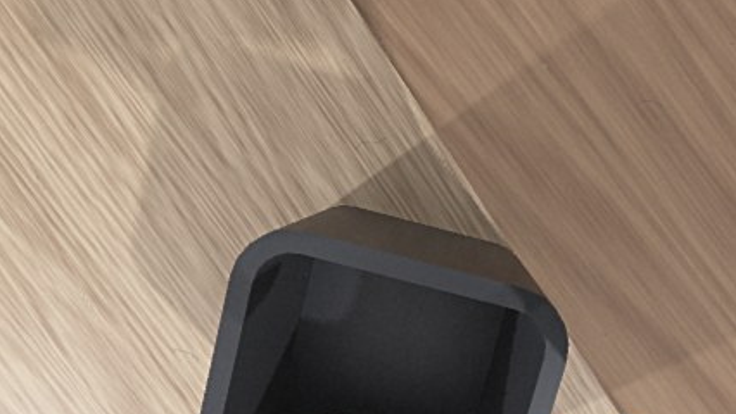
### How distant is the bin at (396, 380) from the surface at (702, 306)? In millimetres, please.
127 millimetres

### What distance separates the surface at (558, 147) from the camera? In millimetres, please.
227 millimetres

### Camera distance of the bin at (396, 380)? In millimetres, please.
238 millimetres

